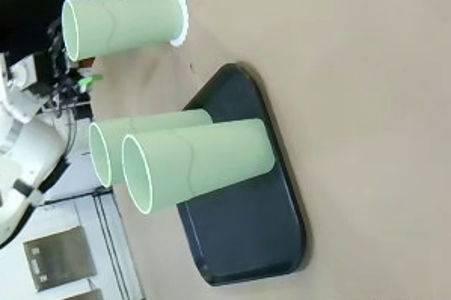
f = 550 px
Query: can you tell me if the cup is down or up from the black tray seen at (245, 228) in the picture?
Result: up
Query: To reach the cup, which way would the black tray seen at (245, 228) need to slide across the image, right or left?
Result: left
Query: Estimate the width of the cup: is it above 4 cm? Answer yes or no.
Result: yes
